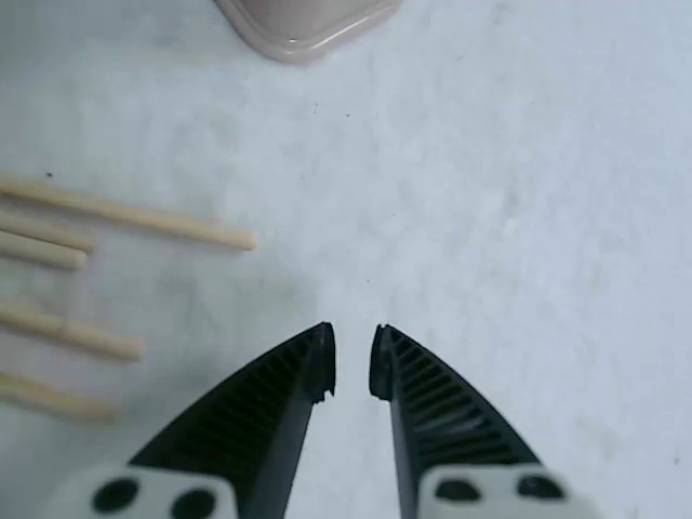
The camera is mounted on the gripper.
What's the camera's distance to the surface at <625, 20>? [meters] 0.250 m
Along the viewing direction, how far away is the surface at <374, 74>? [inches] 8.1 in
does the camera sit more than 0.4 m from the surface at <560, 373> no
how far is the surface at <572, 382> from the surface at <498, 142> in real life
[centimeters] 10.9 cm
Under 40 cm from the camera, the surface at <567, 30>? yes
